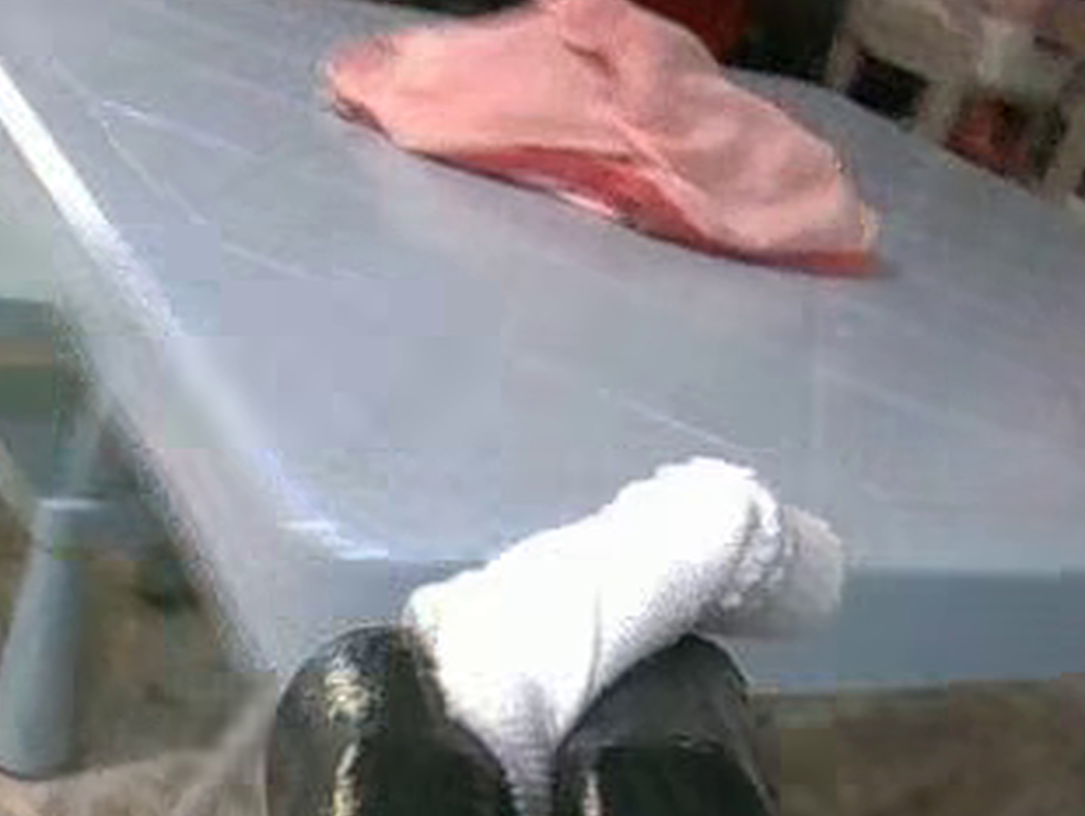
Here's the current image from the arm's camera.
Width of the pink cloth please.
The pink cloth: about 8.9 cm.
Range to the pink cloth?
Looks like 63.6 cm.
how big is the pink cloth lengthwise
That's around 22.7 cm.
